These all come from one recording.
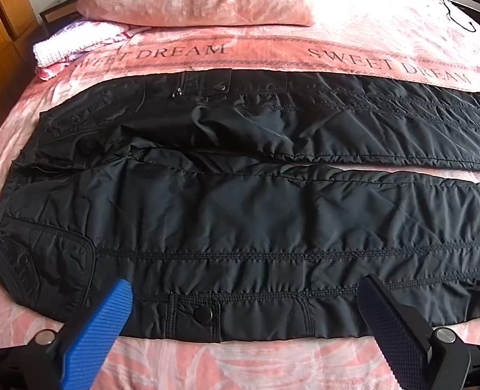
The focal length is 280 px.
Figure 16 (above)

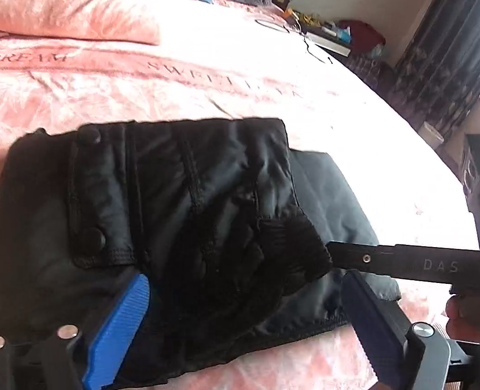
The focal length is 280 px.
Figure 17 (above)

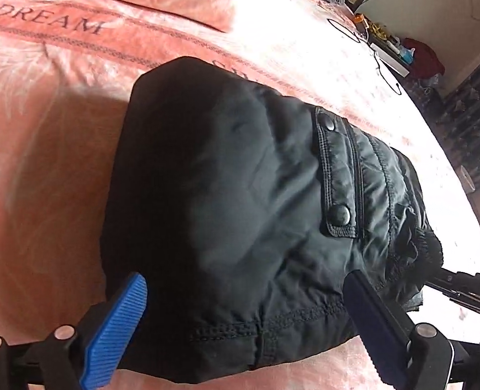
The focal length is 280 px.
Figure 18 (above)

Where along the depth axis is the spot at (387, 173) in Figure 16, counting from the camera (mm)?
342

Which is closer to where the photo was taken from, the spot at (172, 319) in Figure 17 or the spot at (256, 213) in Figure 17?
spot at (172, 319) in Figure 17

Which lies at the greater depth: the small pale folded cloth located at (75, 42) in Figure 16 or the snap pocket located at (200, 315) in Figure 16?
small pale folded cloth

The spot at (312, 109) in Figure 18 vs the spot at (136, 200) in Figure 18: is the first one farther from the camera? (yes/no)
yes

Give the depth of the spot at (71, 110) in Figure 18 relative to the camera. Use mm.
232

